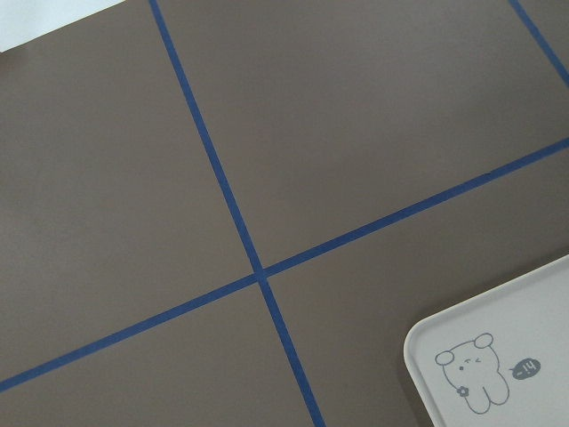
Estimate depth: pixel (56, 361). [centimeters] Number only.
=> 42.6
Estimate depth: pixel (16, 91). [centimeters] Number only.
=> 51.3
Estimate depth: pixel (405, 198). [centimeters] Number only.
=> 44.1
Estimate depth: pixel (468, 215). [centimeters] Number only.
=> 43.2
Estimate depth: pixel (74, 306). [centimeters] Number only.
=> 44.0
Estimate depth: pixel (396, 130). [centimeters] Number only.
=> 46.2
What's the distance from my viewpoint to pixel (252, 177)? [centimeters] Number only.
=> 46.1
